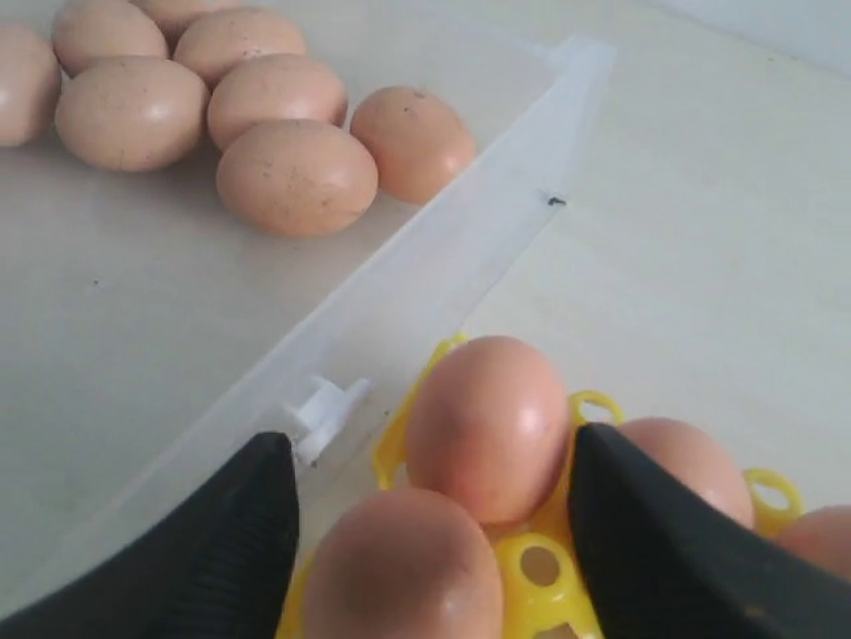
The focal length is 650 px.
(1) Turning the photo 90 degrees so its left edge becomes the bottom, would the brown egg @ (130, 112) be below or above the gripper?
Solution: Below.
(2) Moving sideways at a steady speed, the brown egg @ (130, 112) would exit the picture quickest by heading which way, right or left?
Solution: Left.
